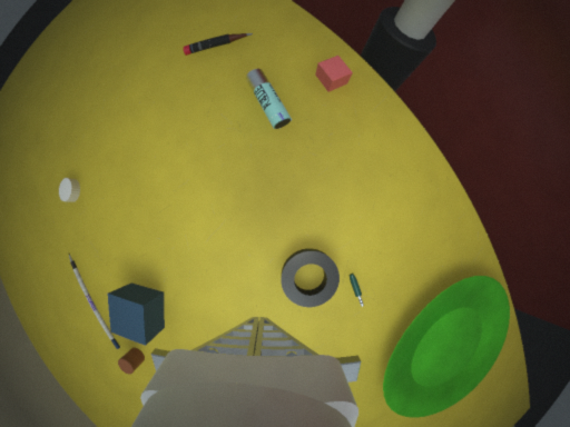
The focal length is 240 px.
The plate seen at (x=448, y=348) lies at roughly 0.239 m from the camera.
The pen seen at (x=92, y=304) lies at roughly 0.234 m from the camera.
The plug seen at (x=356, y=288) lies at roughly 0.235 m from the camera.
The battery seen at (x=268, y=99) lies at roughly 0.223 m from the camera.
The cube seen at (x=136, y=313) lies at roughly 0.192 m from the camera.
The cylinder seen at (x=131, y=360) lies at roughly 0.212 m from the camera.
